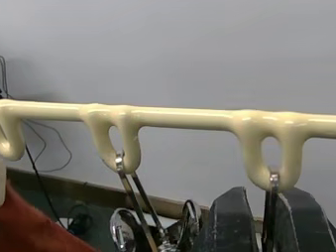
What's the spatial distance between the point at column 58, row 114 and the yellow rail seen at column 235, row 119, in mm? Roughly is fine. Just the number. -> 61
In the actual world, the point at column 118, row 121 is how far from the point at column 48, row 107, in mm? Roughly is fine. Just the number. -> 31
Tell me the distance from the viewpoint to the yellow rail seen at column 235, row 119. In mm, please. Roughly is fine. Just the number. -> 100
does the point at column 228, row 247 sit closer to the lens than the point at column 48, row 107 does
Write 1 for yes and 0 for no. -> 1
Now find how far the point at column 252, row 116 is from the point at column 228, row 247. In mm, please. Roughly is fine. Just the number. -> 40
